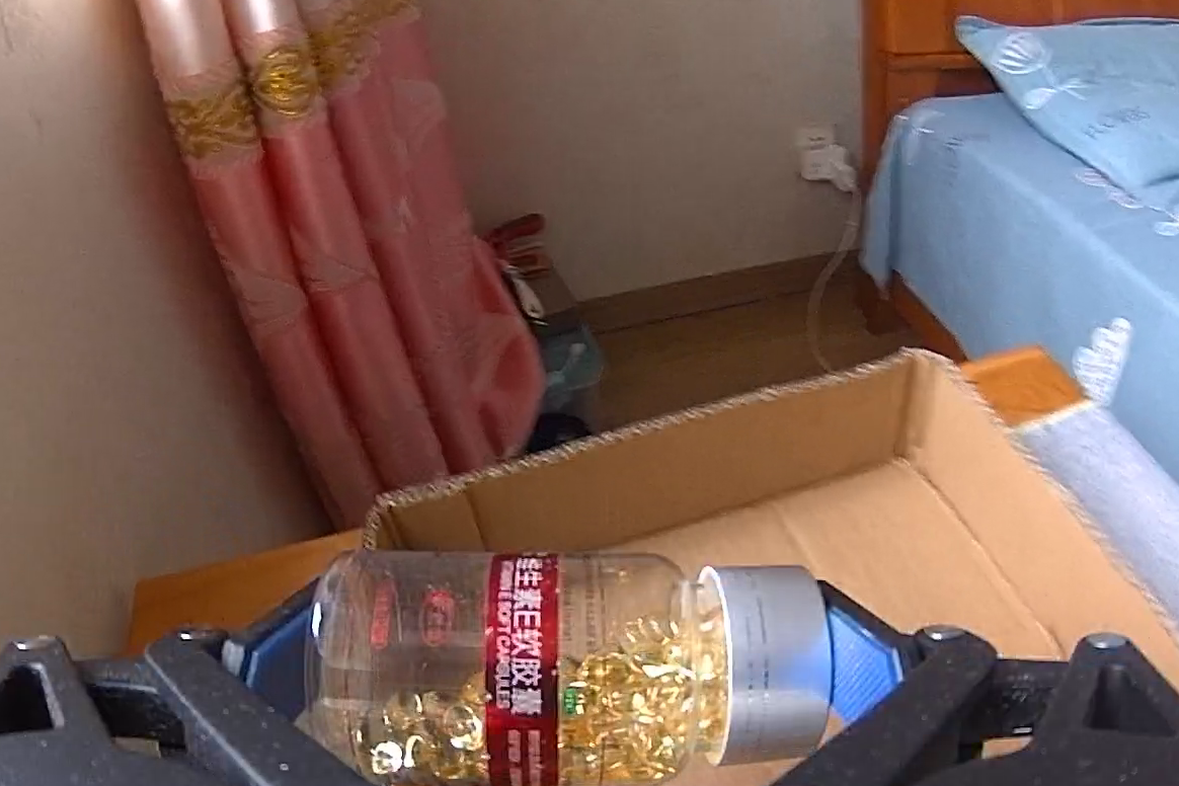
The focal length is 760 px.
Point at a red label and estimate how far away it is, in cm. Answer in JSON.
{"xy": [523, 586], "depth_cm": 11.8}
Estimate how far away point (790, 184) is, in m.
1.341
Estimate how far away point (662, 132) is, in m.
1.240
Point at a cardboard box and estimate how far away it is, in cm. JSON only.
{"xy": [883, 477], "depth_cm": 34.1}
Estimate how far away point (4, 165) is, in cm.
31.2
